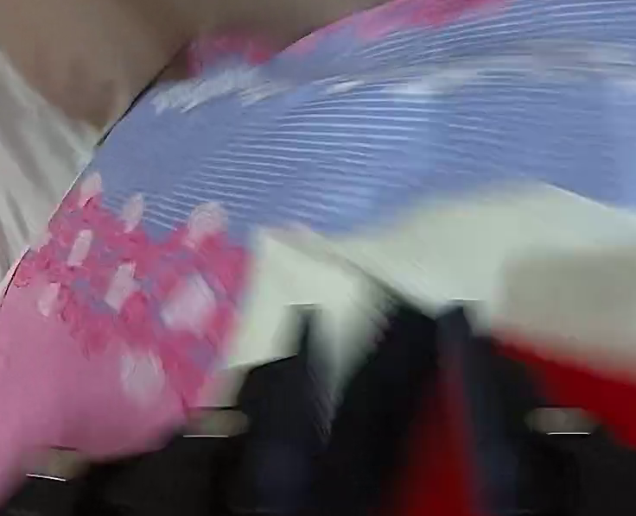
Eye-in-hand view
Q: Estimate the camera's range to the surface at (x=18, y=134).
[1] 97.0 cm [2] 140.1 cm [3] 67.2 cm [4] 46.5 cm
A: 4
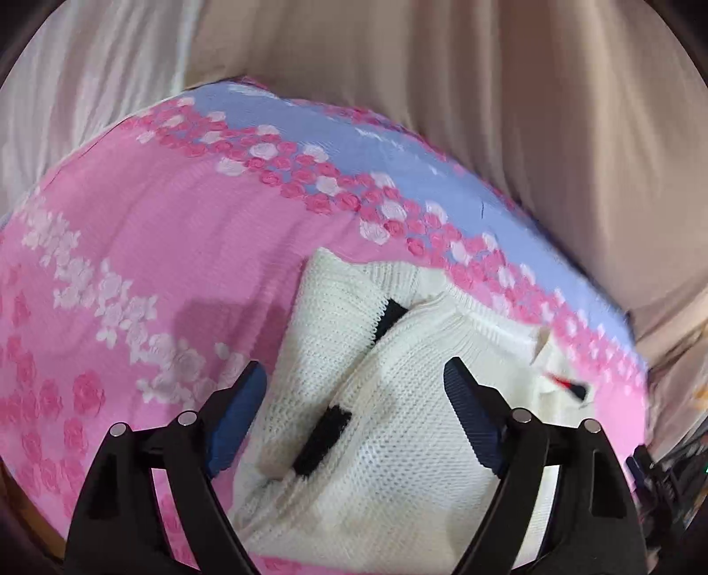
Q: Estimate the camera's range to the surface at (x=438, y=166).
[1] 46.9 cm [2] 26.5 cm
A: 1
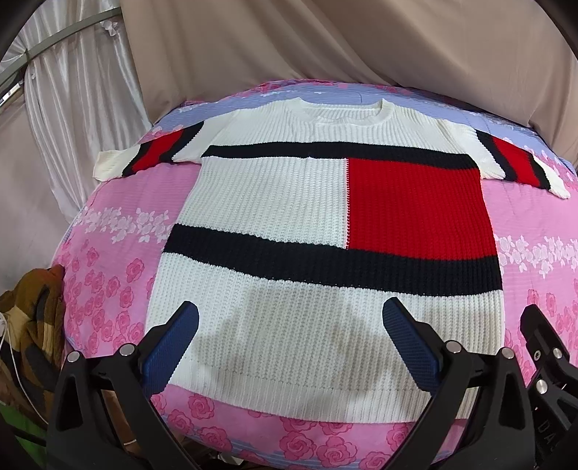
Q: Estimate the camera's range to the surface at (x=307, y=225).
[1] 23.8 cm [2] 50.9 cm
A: 1
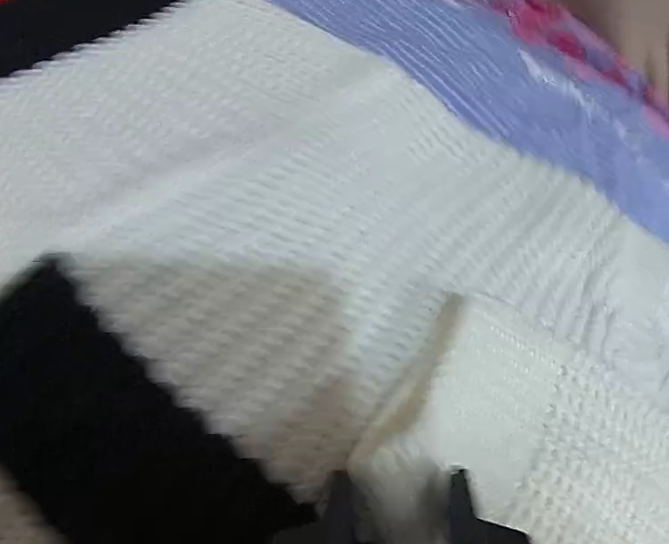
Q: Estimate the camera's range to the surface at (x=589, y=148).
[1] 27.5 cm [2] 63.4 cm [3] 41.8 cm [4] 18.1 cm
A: 1
